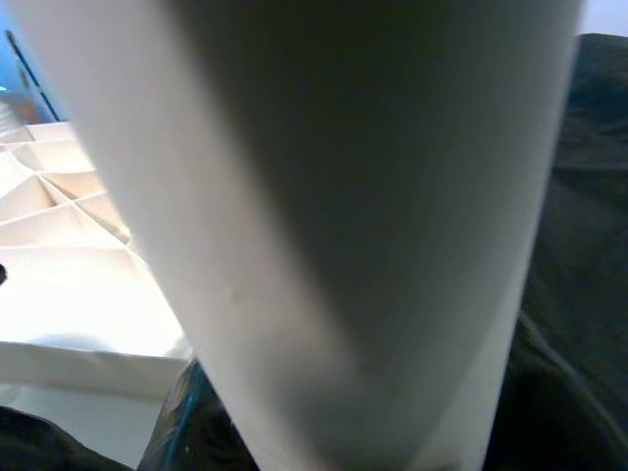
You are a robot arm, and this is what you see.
the leg at 354,196 → point 475,130 length	1.8 cm
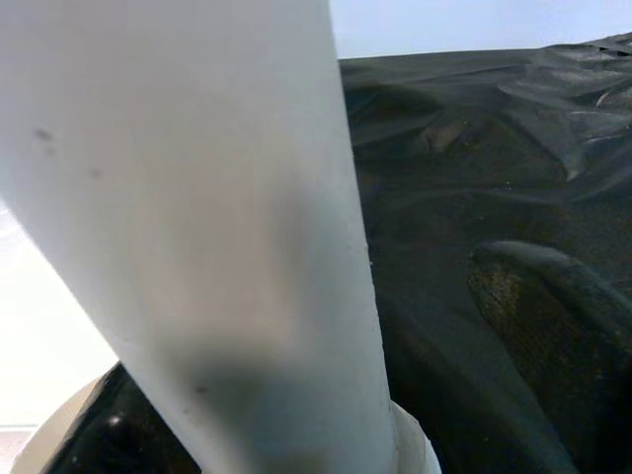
point 118,410 → the leg at 218,227 length	3.5 cm
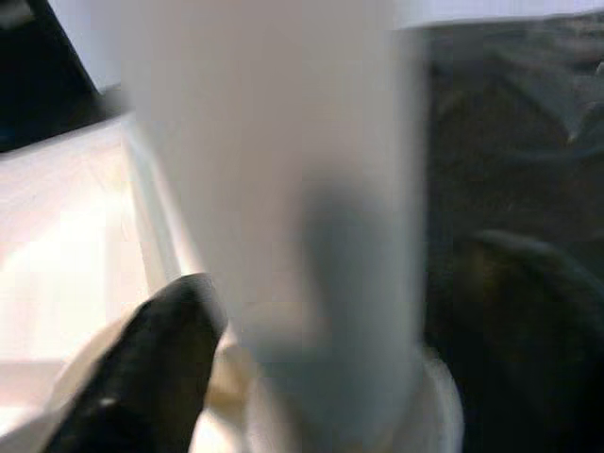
point 527,316 → point 130,327 length	7.6 cm
